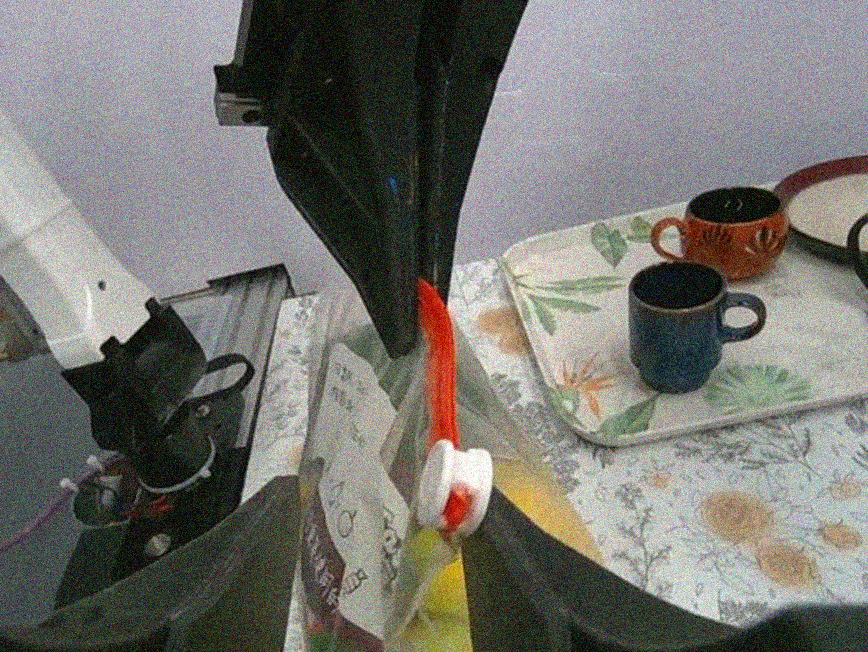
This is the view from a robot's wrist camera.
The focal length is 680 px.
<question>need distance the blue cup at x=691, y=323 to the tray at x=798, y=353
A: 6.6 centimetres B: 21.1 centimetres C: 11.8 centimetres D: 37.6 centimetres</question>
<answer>C</answer>
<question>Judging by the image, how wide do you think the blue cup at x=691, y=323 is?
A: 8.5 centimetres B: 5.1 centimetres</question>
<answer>A</answer>
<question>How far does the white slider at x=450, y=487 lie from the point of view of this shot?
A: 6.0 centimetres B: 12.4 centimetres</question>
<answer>B</answer>
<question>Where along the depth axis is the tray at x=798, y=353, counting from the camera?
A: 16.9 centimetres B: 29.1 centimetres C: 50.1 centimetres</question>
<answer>C</answer>
